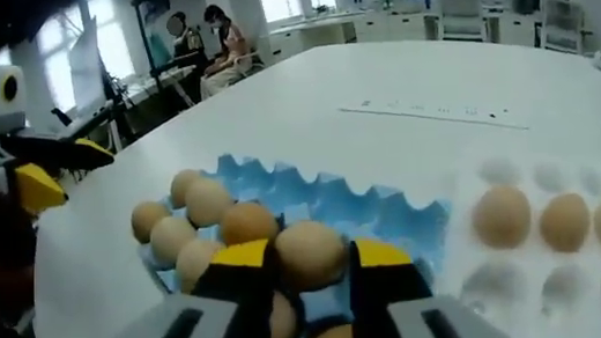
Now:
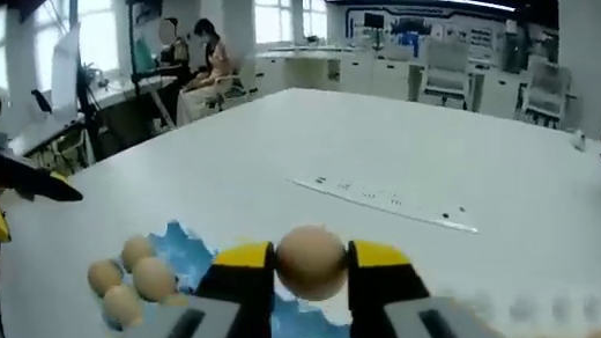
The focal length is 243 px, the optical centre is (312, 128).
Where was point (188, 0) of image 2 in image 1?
out of view
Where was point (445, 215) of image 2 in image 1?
[492, 116]
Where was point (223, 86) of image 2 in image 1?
[243, 65]
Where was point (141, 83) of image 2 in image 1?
[162, 77]
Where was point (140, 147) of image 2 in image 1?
[174, 120]
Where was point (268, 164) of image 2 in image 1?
[310, 102]
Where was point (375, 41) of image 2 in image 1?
[384, 1]
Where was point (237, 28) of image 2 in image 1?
[245, 11]
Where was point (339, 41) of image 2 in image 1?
[349, 6]
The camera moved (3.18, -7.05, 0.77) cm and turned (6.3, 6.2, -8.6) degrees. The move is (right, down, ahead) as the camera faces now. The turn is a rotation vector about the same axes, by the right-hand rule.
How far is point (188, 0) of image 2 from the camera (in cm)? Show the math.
Same point in image 1: out of view, so can't triangulate
Depth by eye ≈ 388.7 cm
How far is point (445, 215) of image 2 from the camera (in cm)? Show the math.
Same point in image 1: (492, 116)
Lens distortion: too large to triangulate
Depth by eye ≈ 27.9 cm
